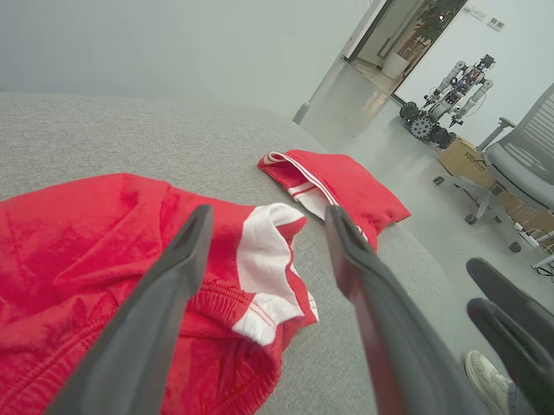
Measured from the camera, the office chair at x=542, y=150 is 2.056 m away.
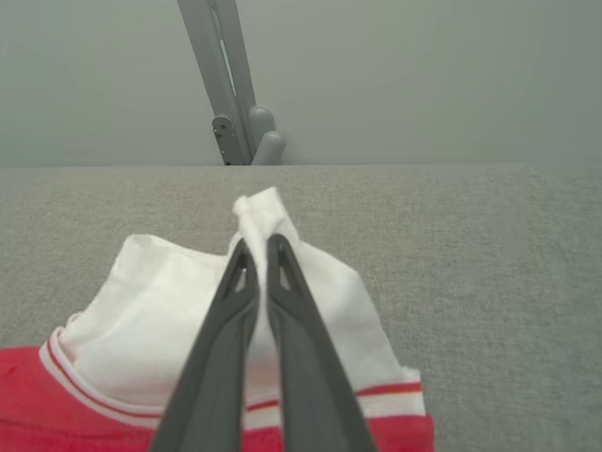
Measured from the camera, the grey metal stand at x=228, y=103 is 0.549 m away.
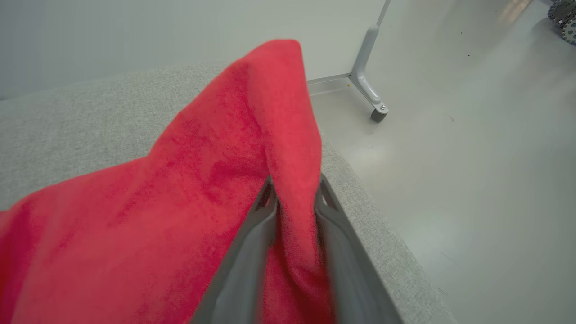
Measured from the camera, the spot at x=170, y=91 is 0.240 m away.
